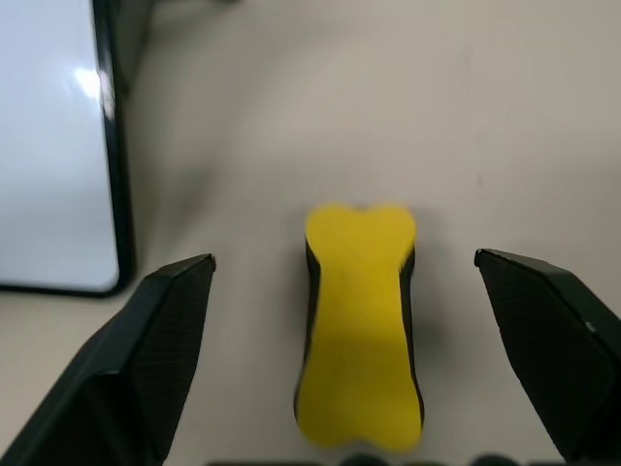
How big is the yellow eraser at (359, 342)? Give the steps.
Actual size ≈ 6.3 cm
Edges: (358, 438), (362, 210)
Size in pixels = √((362 − 358)² + (438 − 210)²) = 228 px
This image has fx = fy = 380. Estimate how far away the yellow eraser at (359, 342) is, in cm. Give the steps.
Depth = focal length × actual size ÷ size in pixels = 380 × 6.3 ÷ 228 = 10.5 cm
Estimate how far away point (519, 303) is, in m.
0.084
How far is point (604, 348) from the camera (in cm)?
6.1
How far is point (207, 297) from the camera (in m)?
0.096
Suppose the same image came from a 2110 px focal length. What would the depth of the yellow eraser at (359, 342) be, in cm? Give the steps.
Depth = focal length × actual size ÷ size in pixels = 2110 × 6.3 ÷ 228 = 58.3 cm
